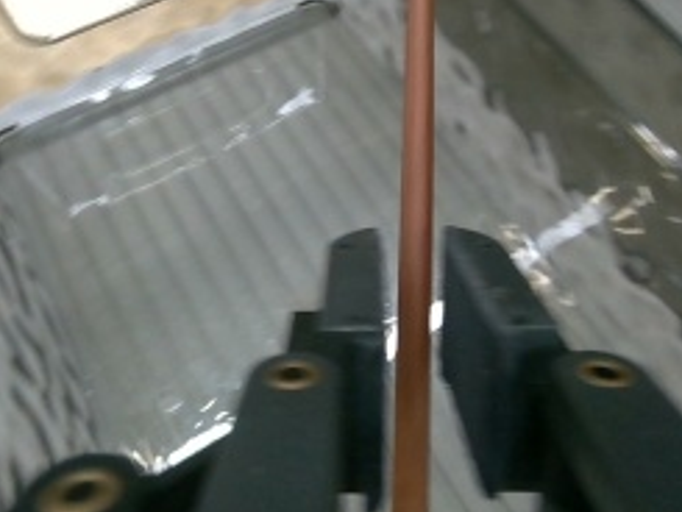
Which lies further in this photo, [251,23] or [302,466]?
[251,23]

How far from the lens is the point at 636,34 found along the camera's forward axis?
156 mm

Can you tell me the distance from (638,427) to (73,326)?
18.1 centimetres

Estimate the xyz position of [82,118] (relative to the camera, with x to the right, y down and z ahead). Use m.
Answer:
(-0.098, -0.053, 0.231)

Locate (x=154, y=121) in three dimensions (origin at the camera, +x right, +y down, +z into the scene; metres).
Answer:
(-0.071, -0.051, 0.230)

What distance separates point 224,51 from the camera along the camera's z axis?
24.4 cm

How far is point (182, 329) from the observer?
19.6 cm

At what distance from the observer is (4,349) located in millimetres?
145

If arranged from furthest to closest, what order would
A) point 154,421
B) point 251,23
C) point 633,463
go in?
point 251,23
point 154,421
point 633,463

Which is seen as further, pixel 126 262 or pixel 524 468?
pixel 126 262

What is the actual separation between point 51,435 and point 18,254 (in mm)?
76

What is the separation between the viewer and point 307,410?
0.06m

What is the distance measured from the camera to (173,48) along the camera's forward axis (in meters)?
0.24

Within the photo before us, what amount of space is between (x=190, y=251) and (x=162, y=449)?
64mm

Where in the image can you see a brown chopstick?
(418,112)

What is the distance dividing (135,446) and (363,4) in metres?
0.18

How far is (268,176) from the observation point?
220 millimetres

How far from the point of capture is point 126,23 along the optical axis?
22.0 cm
